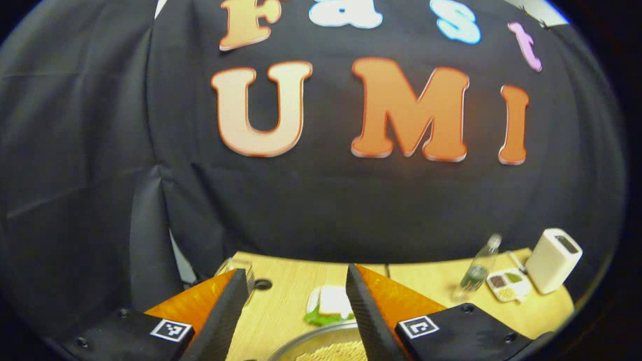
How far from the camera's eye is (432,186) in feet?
1.751

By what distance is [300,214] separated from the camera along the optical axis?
0.642 meters

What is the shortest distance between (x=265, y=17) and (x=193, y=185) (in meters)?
0.627

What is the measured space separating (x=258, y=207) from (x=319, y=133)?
1.067 ft

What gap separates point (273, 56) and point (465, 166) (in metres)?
0.574

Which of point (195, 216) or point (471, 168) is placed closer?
point (471, 168)

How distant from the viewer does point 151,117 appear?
0.540 m

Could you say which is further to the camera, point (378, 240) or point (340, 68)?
point (378, 240)

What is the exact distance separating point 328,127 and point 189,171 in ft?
1.573

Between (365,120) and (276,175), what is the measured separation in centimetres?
28.5

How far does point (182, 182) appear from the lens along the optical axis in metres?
0.640

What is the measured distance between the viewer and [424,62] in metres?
0.395

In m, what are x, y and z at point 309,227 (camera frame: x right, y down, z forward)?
(-0.032, 0.162, 0.660)

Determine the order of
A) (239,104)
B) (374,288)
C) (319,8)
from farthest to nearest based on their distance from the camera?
(239,104) → (319,8) → (374,288)

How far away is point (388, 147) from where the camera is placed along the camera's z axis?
509mm

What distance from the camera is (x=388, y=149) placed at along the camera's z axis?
51.1 cm

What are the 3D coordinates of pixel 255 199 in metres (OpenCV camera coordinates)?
(-0.197, 0.066, 0.643)

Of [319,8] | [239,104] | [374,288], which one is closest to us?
[374,288]

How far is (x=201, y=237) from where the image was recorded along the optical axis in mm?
720

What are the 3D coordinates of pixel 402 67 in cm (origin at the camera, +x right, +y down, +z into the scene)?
(19.1, -28.1, 41.2)

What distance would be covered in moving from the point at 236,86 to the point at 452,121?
1.787 feet

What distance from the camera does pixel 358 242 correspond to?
662 millimetres

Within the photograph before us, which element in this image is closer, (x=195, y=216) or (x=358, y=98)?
(x=358, y=98)
